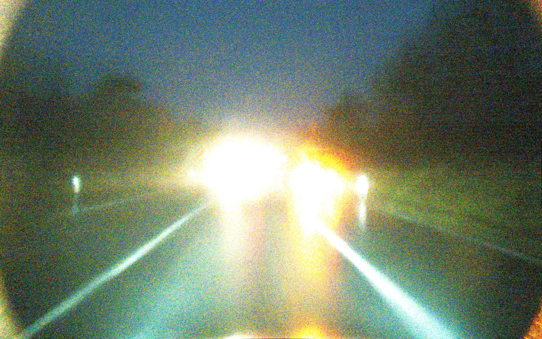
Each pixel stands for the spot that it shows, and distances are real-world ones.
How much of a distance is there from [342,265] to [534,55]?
51.9 ft

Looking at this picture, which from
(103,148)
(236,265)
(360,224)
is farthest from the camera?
(103,148)

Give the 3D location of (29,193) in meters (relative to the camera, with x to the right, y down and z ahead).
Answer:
(-13.14, 1.38, 24.34)

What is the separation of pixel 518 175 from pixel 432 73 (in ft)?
35.6

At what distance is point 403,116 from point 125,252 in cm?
2642

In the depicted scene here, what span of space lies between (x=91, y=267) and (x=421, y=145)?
95.5 feet

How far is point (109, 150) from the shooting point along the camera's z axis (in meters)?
47.1

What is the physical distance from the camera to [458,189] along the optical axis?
21787mm

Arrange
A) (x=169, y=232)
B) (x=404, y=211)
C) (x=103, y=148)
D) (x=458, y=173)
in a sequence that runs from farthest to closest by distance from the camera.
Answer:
(x=103, y=148), (x=458, y=173), (x=404, y=211), (x=169, y=232)

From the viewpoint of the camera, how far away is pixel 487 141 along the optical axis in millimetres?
22870

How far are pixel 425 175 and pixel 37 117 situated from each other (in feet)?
100

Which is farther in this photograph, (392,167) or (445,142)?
(392,167)

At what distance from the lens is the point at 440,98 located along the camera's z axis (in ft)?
87.7

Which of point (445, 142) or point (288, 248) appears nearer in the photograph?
point (288, 248)

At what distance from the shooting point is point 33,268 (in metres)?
6.82

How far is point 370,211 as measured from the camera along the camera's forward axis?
2686 cm

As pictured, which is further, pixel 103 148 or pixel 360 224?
pixel 103 148

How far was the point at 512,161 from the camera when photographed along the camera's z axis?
811 inches

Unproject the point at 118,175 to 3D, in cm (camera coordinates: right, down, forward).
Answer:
(-1532, 78, 4450)

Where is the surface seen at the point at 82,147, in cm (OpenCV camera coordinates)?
(-1659, -156, 3925)

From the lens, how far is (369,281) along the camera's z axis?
6.60 meters

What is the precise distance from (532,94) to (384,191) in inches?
517

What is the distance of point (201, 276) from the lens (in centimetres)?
648
